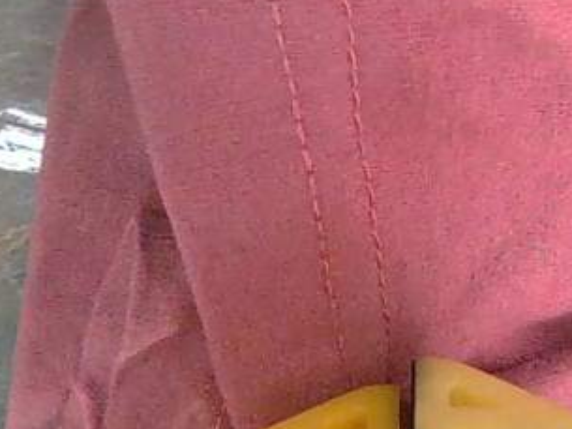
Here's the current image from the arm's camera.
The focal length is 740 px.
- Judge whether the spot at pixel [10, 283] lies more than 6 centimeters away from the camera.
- yes
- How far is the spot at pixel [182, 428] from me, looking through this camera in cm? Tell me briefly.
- I'd say 9.8 centimeters.
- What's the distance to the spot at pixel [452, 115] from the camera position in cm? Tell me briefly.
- The depth is 8.2 centimeters.
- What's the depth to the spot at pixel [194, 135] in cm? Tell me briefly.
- About 8.1 centimeters from the camera.
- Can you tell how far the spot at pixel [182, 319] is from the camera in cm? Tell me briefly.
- The depth is 9.4 centimeters.
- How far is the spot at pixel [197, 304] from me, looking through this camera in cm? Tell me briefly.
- Looks like 9.0 centimeters.
